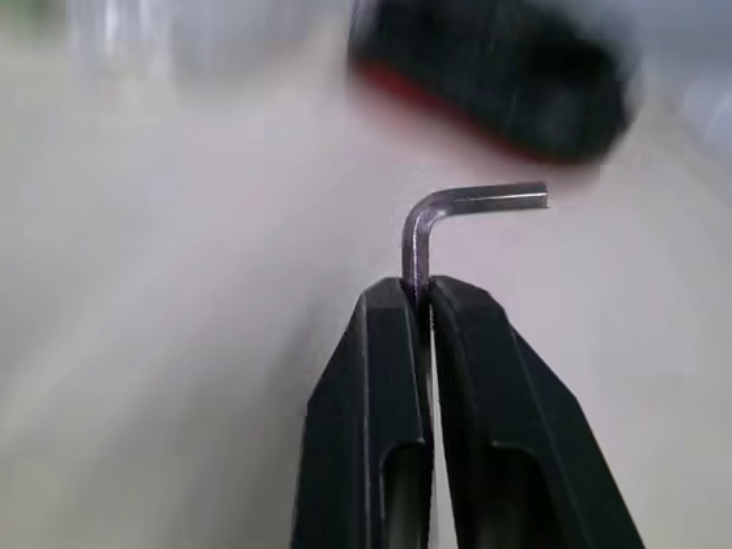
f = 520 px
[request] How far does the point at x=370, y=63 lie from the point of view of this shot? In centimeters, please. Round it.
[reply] about 37 centimeters
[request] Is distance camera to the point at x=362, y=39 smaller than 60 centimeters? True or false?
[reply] true
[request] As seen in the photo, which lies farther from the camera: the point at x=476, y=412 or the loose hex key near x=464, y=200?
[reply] the loose hex key near x=464, y=200
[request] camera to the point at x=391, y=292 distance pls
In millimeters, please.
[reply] about 85 millimeters
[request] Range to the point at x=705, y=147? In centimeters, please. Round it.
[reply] about 39 centimeters
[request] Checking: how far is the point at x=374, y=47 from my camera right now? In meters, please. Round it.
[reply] about 0.37 meters
